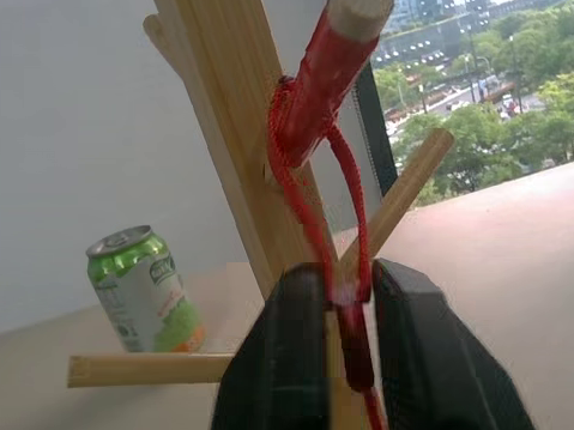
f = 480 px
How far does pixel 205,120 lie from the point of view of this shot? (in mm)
125 mm
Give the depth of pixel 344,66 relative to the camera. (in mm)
76 mm
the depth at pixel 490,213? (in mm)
461 mm
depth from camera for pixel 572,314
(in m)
0.280 m
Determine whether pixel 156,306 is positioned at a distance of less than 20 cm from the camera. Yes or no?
no
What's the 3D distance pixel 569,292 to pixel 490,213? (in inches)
6.6 in
